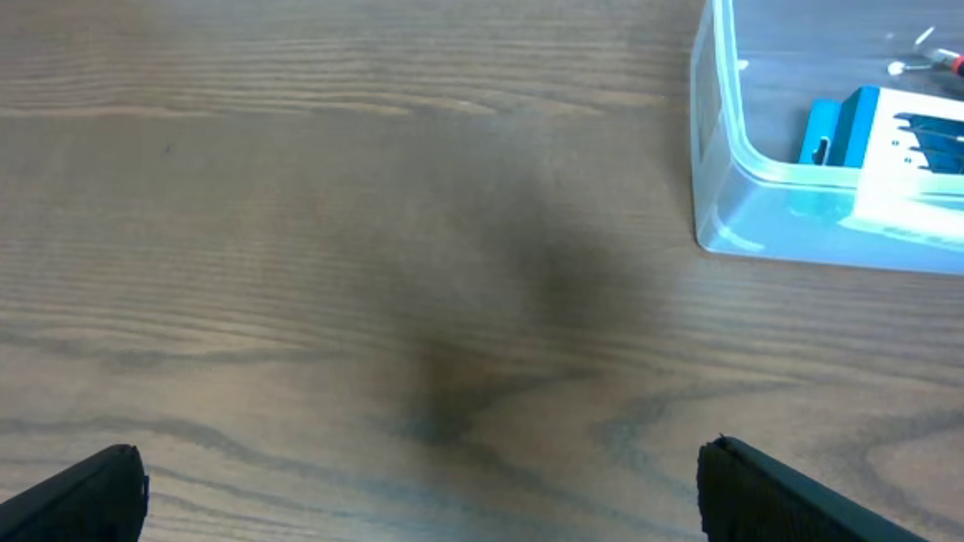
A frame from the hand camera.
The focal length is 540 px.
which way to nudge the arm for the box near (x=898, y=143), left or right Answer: right
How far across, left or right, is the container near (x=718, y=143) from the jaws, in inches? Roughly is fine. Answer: 5 in to the right
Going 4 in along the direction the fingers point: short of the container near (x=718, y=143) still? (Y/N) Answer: Y
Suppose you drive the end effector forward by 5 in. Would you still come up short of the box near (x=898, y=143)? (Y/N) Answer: Y
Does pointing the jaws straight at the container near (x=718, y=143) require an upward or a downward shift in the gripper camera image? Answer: up
